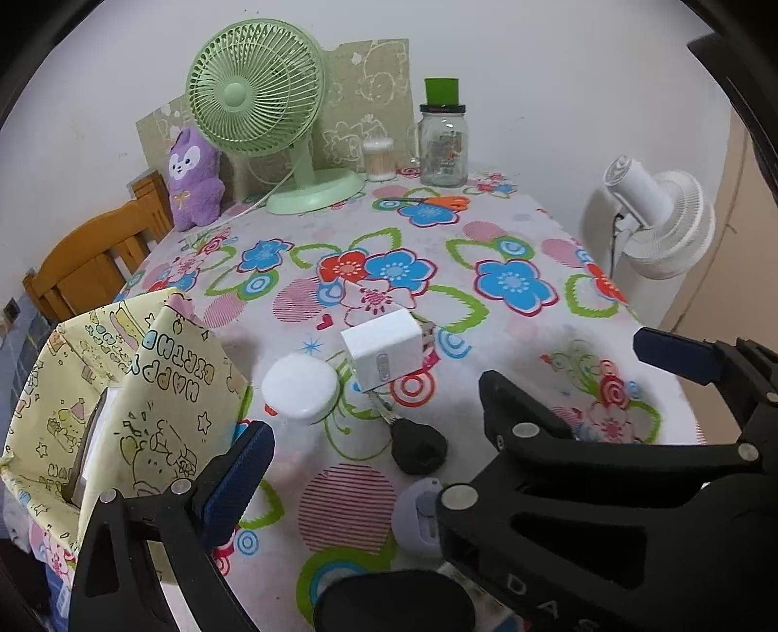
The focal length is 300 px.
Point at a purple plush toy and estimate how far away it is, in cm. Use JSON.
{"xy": [192, 180], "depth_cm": 40.0}
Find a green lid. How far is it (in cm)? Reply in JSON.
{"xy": [442, 92], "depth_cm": 32.2}
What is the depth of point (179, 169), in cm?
38.6
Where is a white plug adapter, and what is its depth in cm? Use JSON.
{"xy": [384, 348], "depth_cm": 17.3}
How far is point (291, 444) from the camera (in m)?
0.174
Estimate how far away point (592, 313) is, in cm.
22.5
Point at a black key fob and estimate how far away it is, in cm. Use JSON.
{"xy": [419, 447], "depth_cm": 16.2}
